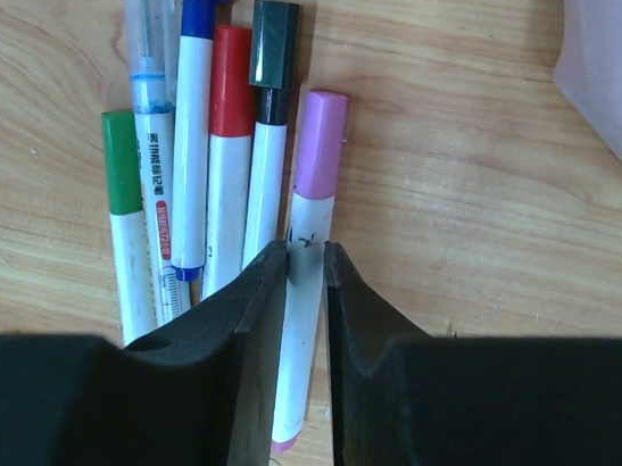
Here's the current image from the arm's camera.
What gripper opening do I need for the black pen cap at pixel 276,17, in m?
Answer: 0.01 m
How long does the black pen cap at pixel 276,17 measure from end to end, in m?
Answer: 0.02 m
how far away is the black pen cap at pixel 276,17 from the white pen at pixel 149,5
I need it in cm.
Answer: 4 cm
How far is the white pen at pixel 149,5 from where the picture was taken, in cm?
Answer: 14 cm
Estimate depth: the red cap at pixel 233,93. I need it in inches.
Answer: 5 in
